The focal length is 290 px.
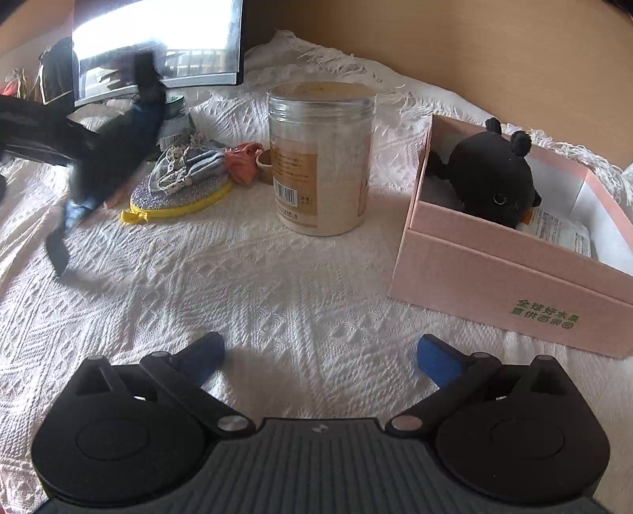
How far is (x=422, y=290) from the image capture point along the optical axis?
0.512 feet

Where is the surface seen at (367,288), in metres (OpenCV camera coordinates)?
(0.029, 0.013, 0.179)

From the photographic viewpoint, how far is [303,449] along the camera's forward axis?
0.162ft

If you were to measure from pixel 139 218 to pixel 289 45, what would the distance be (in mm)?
289

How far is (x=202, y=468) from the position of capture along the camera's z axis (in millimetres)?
41

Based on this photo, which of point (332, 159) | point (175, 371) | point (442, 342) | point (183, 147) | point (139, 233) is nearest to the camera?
point (175, 371)

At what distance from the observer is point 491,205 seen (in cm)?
19.8

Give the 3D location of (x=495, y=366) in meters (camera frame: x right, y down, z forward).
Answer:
(0.055, 0.032, 0.078)

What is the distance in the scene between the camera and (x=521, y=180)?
0.572 ft

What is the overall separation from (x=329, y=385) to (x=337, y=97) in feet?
0.521

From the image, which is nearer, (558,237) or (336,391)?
(336,391)

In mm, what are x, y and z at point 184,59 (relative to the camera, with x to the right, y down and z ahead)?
(-192, -291, 301)

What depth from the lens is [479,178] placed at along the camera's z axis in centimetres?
19.7

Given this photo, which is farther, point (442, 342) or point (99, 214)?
point (99, 214)

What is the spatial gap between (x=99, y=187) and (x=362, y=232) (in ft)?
0.613

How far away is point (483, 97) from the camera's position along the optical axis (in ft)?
0.891

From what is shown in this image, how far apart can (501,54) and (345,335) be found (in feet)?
1.158

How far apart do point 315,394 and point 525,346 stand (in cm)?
12.7

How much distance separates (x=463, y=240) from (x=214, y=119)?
35.6 cm

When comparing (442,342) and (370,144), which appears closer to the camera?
(442,342)

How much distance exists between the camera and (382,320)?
0.530ft

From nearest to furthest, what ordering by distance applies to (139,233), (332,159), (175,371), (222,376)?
(175,371) → (222,376) → (332,159) → (139,233)

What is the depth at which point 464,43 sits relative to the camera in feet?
0.791
